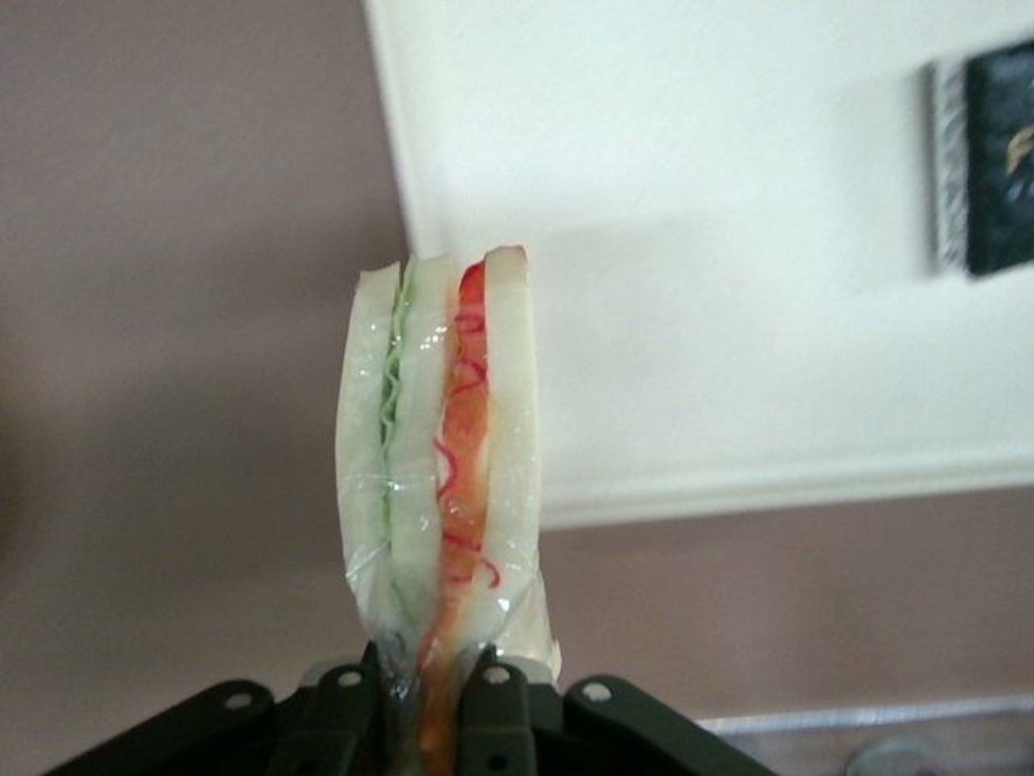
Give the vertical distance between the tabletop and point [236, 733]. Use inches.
7 inches.

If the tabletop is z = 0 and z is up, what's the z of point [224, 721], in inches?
7 inches.

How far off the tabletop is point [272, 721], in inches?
7 inches.

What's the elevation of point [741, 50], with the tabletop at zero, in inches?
0 inches.

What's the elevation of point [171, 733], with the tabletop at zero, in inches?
7 inches.

